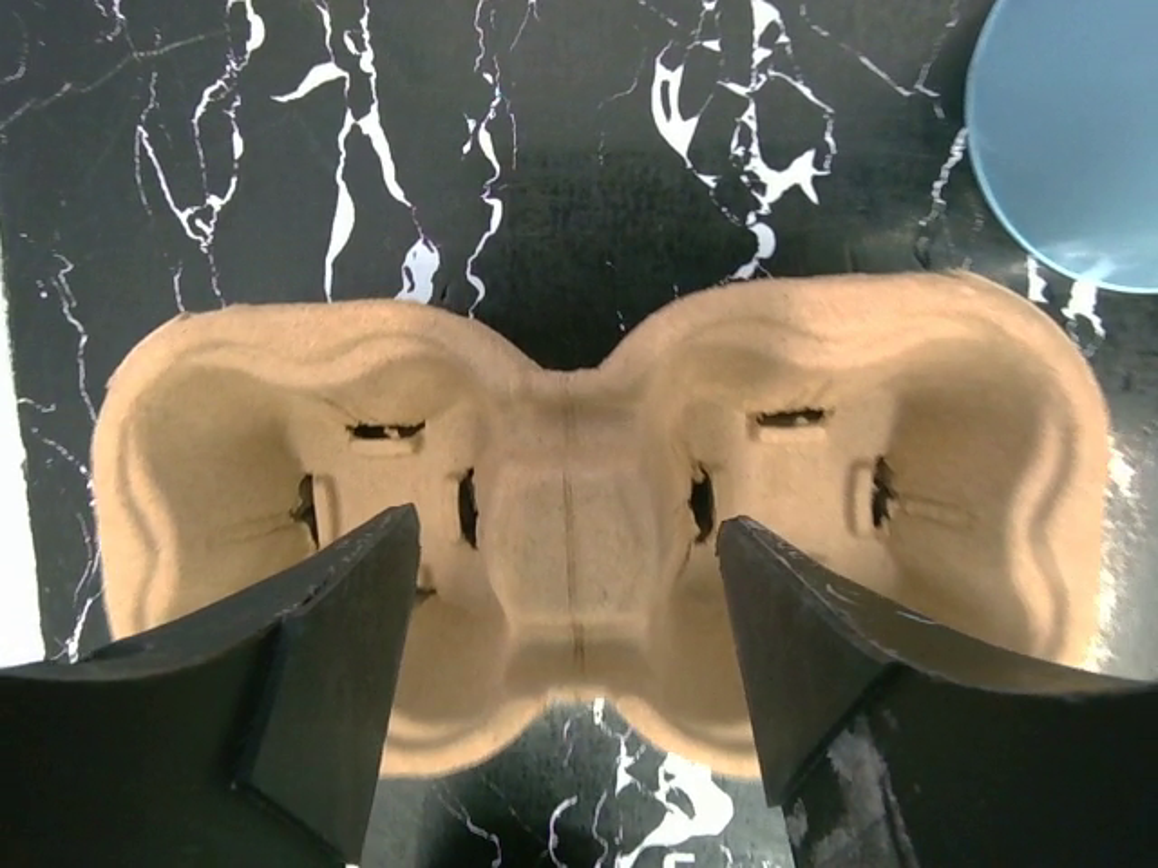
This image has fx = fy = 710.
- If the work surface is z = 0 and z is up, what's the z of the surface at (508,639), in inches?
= 3
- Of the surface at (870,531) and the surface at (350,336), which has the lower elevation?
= surface at (870,531)
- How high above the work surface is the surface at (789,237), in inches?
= 0
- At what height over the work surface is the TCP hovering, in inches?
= 3
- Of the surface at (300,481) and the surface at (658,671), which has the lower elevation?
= surface at (300,481)
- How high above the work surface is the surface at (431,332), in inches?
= 3
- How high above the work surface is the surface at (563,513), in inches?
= 3
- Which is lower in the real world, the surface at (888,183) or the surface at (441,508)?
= surface at (888,183)
